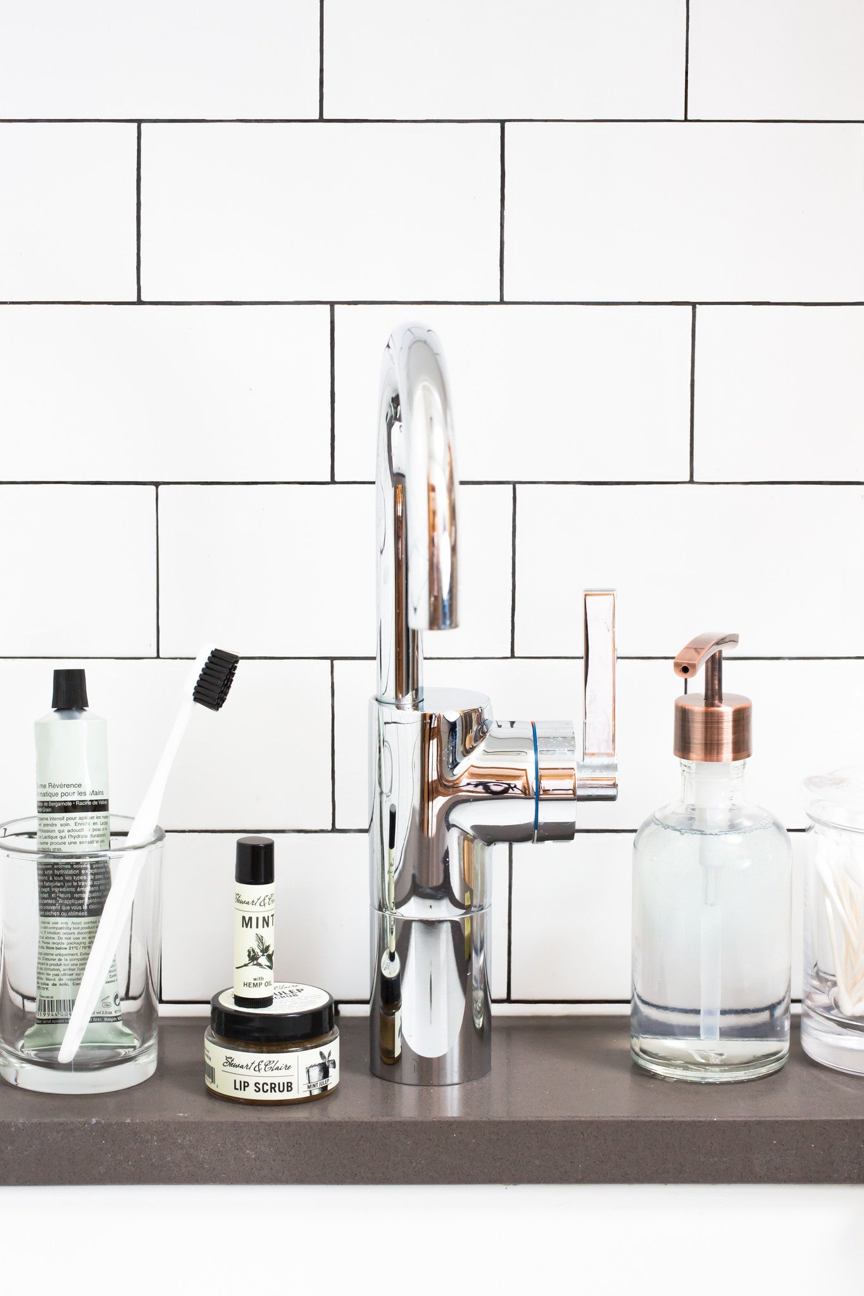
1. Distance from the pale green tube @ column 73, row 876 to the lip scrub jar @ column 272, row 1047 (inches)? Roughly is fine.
4 inches.
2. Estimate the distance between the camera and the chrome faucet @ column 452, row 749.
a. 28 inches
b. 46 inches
a.
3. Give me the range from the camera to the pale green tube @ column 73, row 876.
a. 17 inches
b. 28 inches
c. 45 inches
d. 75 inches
b.
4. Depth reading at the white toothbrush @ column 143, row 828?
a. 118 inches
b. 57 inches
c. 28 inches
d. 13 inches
c.
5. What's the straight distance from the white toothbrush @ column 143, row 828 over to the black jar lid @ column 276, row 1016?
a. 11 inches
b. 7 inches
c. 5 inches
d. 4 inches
d.
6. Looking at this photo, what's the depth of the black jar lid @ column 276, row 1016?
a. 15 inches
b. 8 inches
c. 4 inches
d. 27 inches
d.
